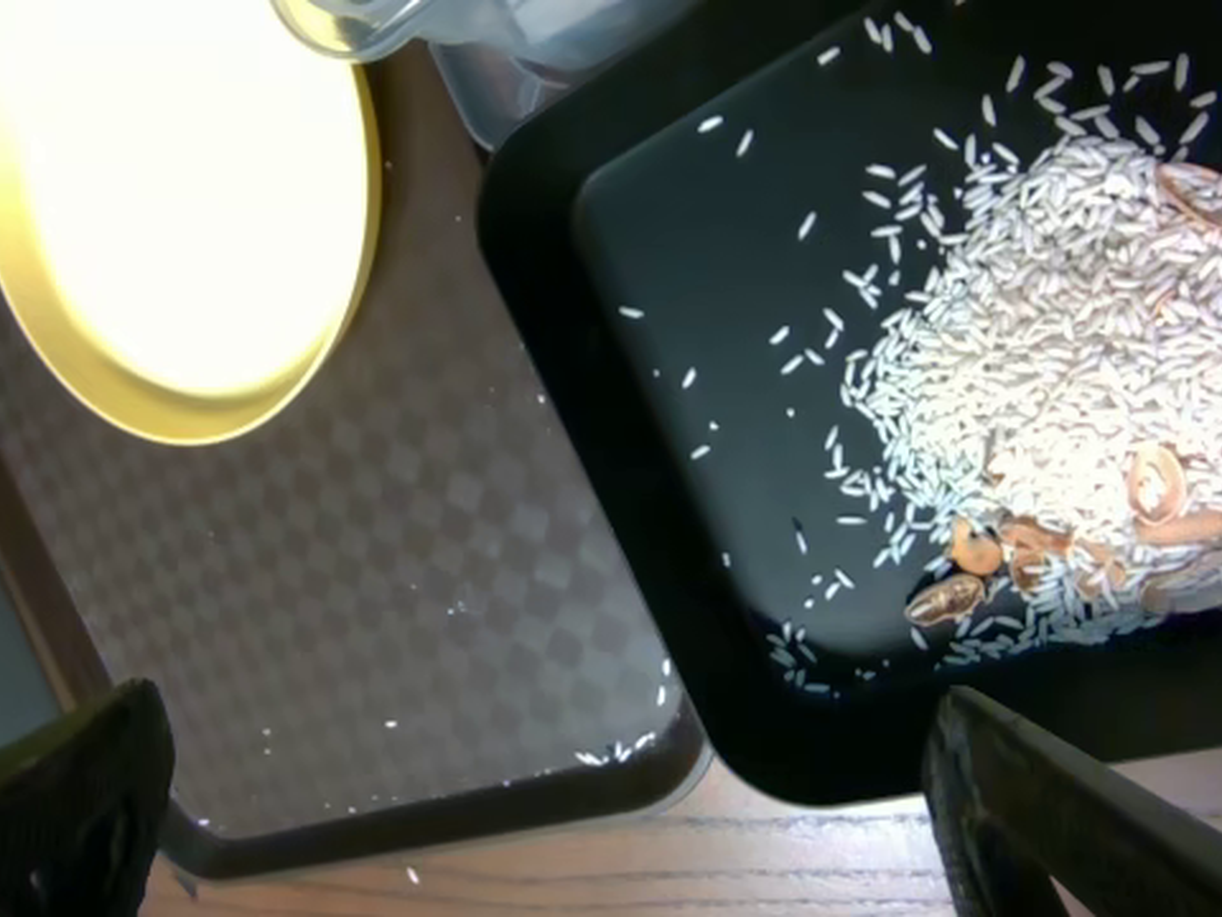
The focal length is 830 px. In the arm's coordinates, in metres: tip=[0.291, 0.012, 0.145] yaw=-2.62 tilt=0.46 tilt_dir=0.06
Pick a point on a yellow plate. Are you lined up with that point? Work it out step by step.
Yellow plate: at (174, 151)
Where the gripper would land: (765, 462)
Offset right in the picture ~ -0.214 m
Offset up in the picture ~ 0.094 m
Picture right, in the arm's axes = (cos(yaw), sin(yaw)) = (cos(-2.62), sin(-2.62)) = (-0.867, -0.498)
Picture up, in the arm's axes = (-sin(yaw), cos(yaw)) = (0.498, -0.867)
Move = offset right * picture right + offset up * picture up = -0.214 * (-0.867, -0.498) + 0.094 * (0.498, -0.867) = (0.232, 0.025) m
Target = tip + move = (0.291, 0.012) + (0.232, 0.025) = (0.523, 0.037) m
Distance to move = sqrt(0.232**2 + 0.025**2) = 0.233 m
Lined up (within 0.02 m)? 0.233 >= 0.02, so no
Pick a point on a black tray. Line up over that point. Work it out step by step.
Black tray: at (642, 220)
Where the gripper would land: (765, 462)
Offset right in the picture ~ -0.039 m
Offset up in the picture ~ 0.067 m
Picture right, in the arm's axes = (cos(yaw), sin(yaw)) = (cos(-2.62), sin(-2.62)) = (-0.867, -0.498)
Picture up, in the arm's axes = (-sin(yaw), cos(yaw)) = (0.498, -0.867)
Move = offset right * picture right + offset up * picture up = -0.039 * (-0.867, -0.498) + 0.067 * (0.498, -0.867) = (0.067, -0.039) m
Target = tip + move = (0.291, 0.012) + (0.067, -0.039) = (0.358, -0.027) m
Distance to move = sqrt(0.067**2 + (-0.039)**2) = 0.078 m
Lined up before moving (within 0.02 m)? 0.078 >= 0.02, so no
